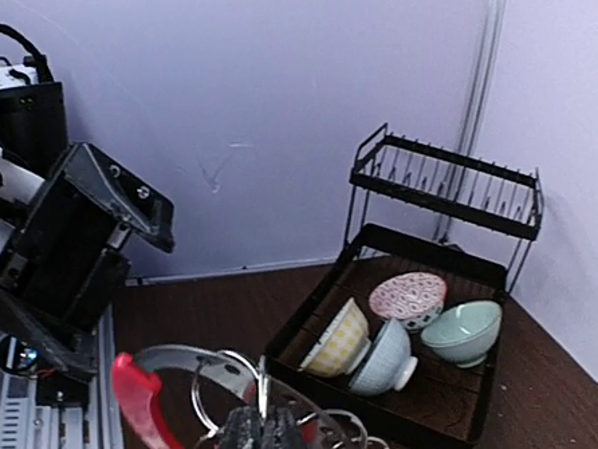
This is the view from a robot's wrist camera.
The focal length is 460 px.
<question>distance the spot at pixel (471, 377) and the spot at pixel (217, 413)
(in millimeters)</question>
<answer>Best guess: 356 mm.</answer>
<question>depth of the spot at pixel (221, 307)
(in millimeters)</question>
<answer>It's roughly 702 mm from the lens.</answer>
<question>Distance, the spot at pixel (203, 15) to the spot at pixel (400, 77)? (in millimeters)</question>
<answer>They're about 368 mm apart.</answer>
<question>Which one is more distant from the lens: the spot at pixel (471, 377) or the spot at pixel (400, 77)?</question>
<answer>The spot at pixel (400, 77) is deeper.</answer>
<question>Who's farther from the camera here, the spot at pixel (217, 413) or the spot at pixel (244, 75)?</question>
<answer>I'd go with the spot at pixel (244, 75).</answer>
